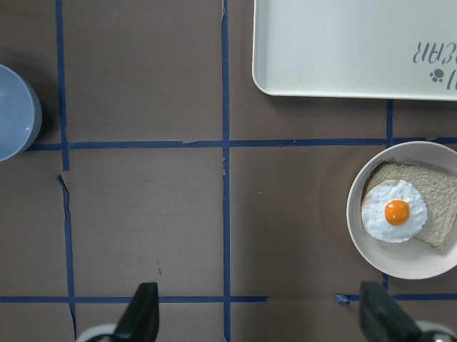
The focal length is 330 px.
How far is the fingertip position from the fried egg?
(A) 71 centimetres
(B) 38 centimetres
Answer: B
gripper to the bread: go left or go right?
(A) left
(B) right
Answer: B
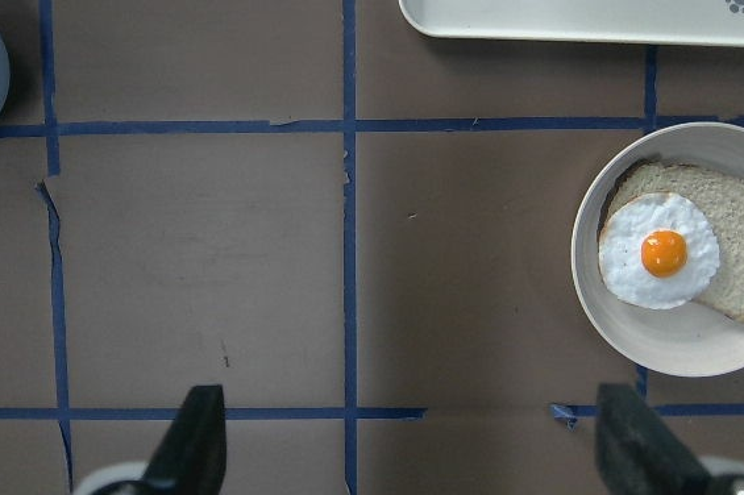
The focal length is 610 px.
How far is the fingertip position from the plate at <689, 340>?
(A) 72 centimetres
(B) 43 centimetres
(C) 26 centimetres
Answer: B
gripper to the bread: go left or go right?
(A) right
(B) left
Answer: A
